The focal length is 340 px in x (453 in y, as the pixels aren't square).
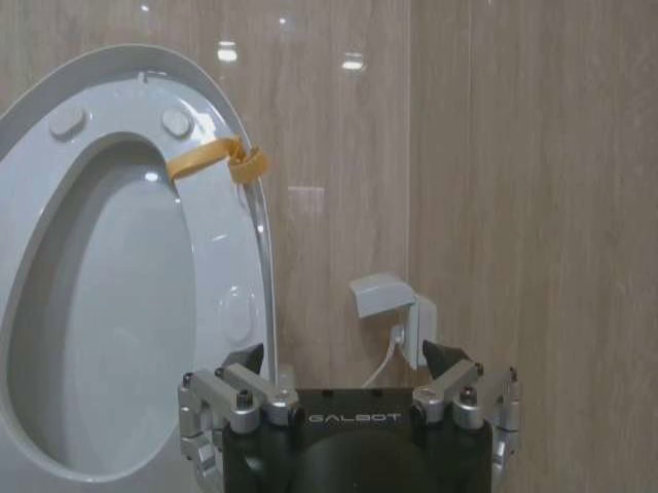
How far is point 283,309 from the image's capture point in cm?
71.1

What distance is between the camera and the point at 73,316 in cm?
40.9

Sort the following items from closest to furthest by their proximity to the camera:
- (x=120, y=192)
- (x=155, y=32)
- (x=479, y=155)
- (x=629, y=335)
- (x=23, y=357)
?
(x=629, y=335), (x=23, y=357), (x=120, y=192), (x=479, y=155), (x=155, y=32)

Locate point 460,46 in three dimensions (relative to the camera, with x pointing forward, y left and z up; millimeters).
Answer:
(587, -224, 271)

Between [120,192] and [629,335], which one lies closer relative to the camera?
[629,335]

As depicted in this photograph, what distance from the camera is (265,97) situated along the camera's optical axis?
28.00 inches

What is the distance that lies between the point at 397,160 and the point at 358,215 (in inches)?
5.13

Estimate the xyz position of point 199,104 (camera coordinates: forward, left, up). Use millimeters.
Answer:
(441, 178, 146)

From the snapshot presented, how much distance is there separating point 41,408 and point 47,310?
83 mm

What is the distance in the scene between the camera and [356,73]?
2.438 ft

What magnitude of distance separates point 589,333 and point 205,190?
1.437ft

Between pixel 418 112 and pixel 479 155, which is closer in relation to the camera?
pixel 479 155

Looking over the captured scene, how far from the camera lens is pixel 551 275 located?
0.386m

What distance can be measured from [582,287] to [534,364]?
0.106 metres

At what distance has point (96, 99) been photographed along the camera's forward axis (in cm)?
42.5

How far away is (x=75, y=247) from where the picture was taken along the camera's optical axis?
0.411 m

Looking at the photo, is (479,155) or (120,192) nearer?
(120,192)

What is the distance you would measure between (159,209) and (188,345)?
14.0 cm

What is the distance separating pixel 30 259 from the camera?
0.373 meters

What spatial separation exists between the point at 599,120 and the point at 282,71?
57.6 centimetres

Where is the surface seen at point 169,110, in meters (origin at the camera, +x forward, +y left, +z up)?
(0.424, 0.212, 0.135)

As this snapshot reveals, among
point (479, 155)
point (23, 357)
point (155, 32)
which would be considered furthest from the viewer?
point (155, 32)

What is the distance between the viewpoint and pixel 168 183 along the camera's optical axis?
17.25 inches
